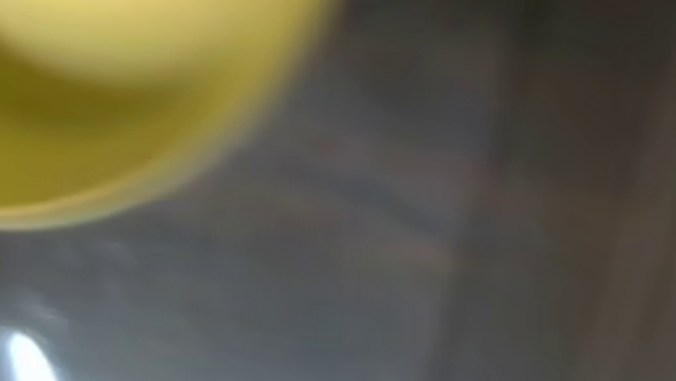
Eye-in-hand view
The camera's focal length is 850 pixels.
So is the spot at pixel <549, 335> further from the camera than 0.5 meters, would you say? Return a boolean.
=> False
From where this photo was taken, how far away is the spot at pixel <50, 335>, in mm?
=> 199
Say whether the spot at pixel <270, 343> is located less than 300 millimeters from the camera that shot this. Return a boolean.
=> True
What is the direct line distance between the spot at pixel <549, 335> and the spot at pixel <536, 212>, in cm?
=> 2.7
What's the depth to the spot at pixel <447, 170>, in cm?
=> 19.3
